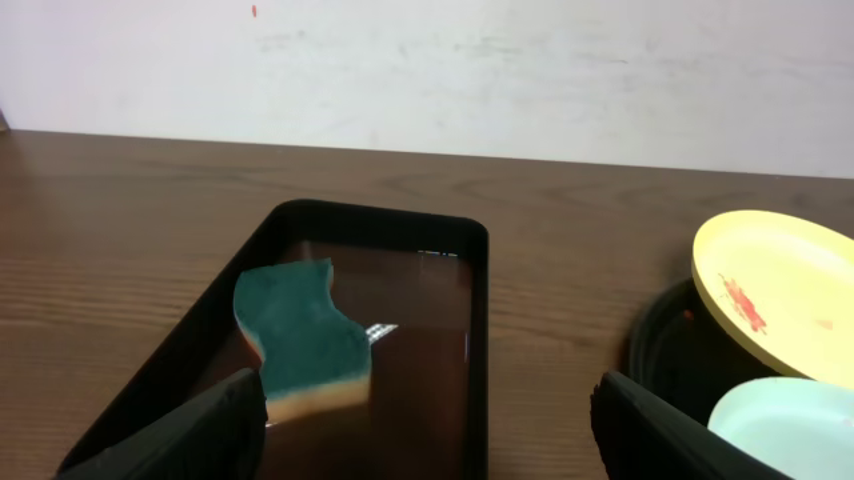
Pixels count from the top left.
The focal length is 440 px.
> Let me know whether the sponge exceeds 4.7 centimetres in width. (Y/N)
Y
> What is the direct line distance between the black tray at pixel (x=307, y=220) and the sponge at pixel (x=310, y=344)? Give it in cm. Reply in plain English.
roughly 16 centimetres
